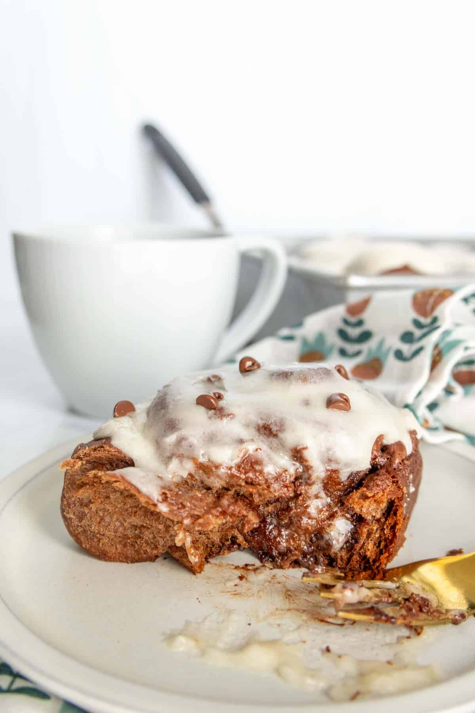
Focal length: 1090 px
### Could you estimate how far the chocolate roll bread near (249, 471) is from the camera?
roughly 0.313 m

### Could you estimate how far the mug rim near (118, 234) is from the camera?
roughly 0.478 m

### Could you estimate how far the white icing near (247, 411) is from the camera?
roughly 0.319 m

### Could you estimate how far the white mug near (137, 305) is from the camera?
roughly 0.422 m

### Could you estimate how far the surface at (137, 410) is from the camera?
roughly 0.335 m

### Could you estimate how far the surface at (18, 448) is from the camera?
roughly 0.408 m

